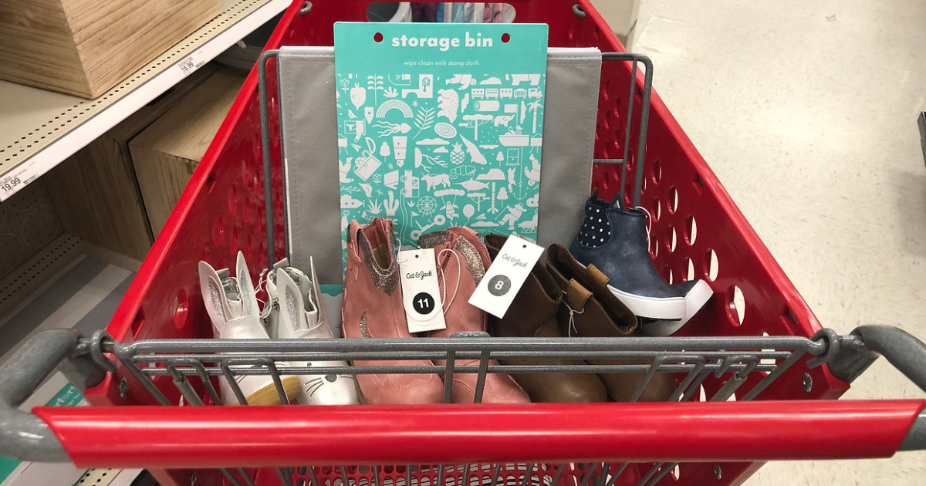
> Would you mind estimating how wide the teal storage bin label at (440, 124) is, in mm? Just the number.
235
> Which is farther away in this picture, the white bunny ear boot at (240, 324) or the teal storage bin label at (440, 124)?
teal storage bin label
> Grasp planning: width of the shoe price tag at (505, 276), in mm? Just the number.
34
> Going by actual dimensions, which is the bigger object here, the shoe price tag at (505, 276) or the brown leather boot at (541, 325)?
brown leather boot
